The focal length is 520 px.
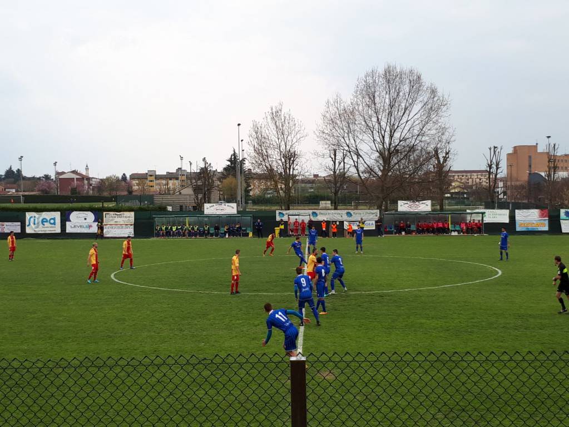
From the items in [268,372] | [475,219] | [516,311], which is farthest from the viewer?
[475,219]

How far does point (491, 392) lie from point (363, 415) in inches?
102

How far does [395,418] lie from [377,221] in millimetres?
51180

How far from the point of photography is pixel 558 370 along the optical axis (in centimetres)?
1066

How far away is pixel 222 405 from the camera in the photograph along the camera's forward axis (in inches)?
357

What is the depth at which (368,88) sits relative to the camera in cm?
6562

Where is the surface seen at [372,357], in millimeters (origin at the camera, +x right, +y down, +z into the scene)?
(1967, 3198, 11531)

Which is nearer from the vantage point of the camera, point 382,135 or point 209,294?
point 209,294

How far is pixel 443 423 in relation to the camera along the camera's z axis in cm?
823

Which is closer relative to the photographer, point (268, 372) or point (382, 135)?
point (268, 372)

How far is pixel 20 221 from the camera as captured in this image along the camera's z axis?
57.0 meters

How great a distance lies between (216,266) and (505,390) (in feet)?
74.3

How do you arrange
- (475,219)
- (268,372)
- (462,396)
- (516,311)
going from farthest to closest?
(475,219) → (516,311) → (268,372) → (462,396)

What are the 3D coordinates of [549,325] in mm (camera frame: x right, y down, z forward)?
(7544, 3187, 14742)

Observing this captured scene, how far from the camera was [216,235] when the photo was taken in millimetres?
59219

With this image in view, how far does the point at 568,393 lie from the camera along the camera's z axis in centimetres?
930

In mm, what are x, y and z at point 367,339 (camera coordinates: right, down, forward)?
(2113, 3212, 13219)

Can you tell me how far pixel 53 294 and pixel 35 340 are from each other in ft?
26.4

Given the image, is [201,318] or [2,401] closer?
[2,401]

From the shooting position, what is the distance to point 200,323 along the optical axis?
15.6m

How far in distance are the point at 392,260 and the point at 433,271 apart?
17.7ft

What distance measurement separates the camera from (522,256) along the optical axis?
3497 cm

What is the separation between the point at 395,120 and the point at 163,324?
55.3 meters
